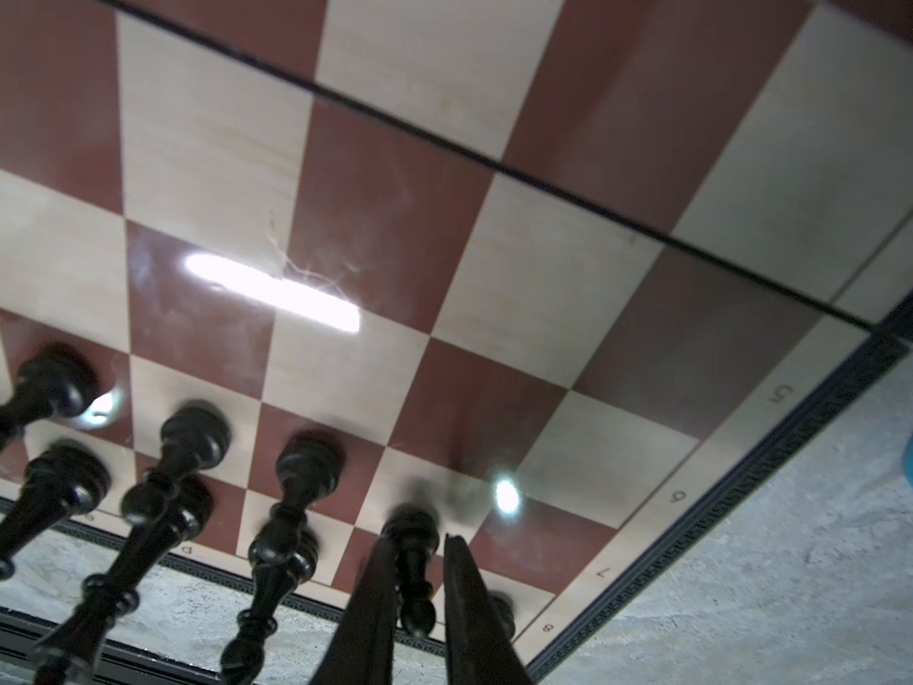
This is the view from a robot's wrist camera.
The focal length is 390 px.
Right or left — which way should the gripper go to back away from the black pawn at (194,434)? -> right
To line up with the small black plastic chessman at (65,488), does the gripper go right or left? -> left
